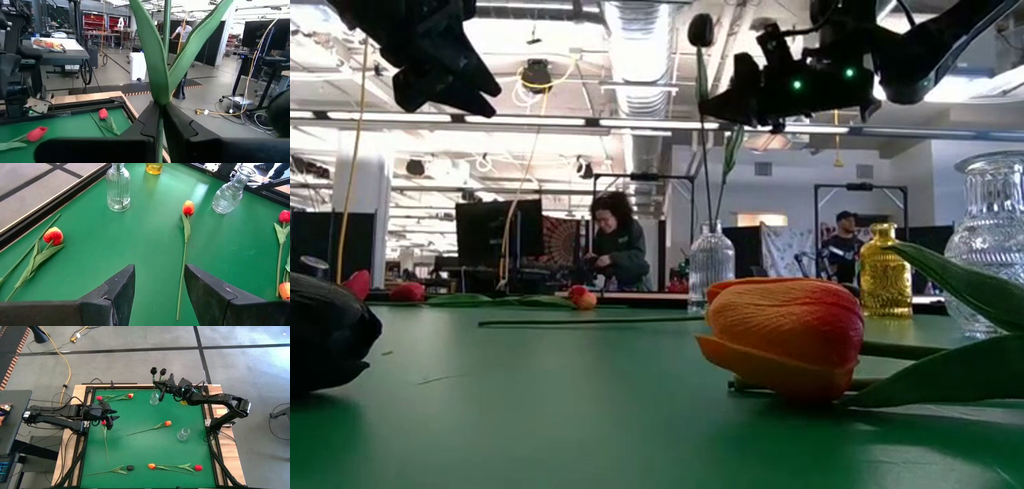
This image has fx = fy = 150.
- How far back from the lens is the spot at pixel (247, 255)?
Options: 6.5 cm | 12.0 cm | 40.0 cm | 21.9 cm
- 40.0 cm
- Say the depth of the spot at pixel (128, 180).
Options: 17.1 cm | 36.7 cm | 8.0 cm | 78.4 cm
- 36.7 cm
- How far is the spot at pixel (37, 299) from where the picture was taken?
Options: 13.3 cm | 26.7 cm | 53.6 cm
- 26.7 cm
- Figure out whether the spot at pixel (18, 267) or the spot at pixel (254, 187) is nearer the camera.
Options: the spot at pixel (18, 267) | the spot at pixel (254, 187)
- the spot at pixel (18, 267)
